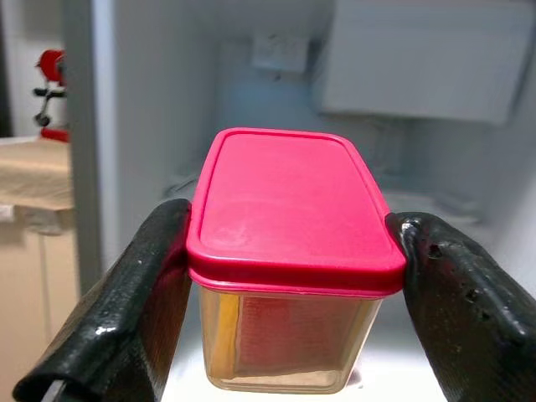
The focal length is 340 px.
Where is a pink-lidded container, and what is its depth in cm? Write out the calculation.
Location: (295, 257)
Endpoints: (188, 256), (403, 268)
Apparent size = √((403 − 188)² + (268 − 256)²) = 215 px
Physical size ≈ 5.0 cm
Depth = focal length × physical size ÷ apparent size = 340 × 5.0 ÷ 215 = 7.9 cm
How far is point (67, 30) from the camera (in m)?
0.228
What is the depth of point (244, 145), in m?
0.133
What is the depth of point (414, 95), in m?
0.305
